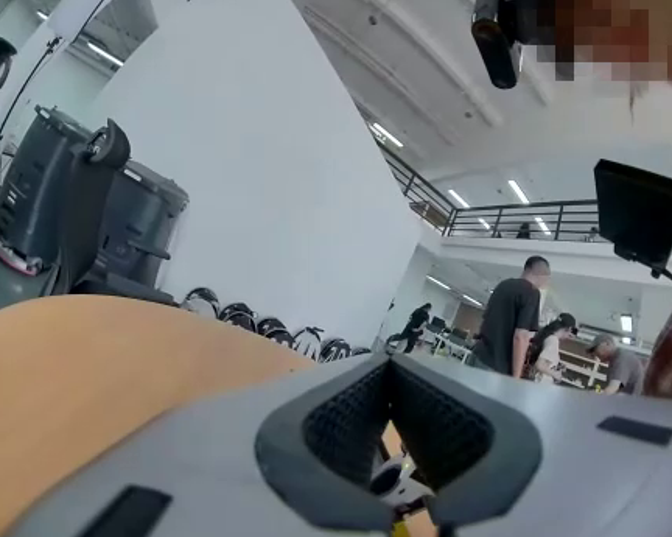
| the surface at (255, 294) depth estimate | 2.45 m |
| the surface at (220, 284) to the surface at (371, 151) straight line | 2.24 m |
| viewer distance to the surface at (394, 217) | 2.87 m |
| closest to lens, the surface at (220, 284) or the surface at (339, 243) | the surface at (220, 284) |
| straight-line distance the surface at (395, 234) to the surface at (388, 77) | 5.29 m |
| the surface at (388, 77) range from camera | 5.07 m |
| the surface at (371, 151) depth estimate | 2.63 m |
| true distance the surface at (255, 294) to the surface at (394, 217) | 1.86 m |
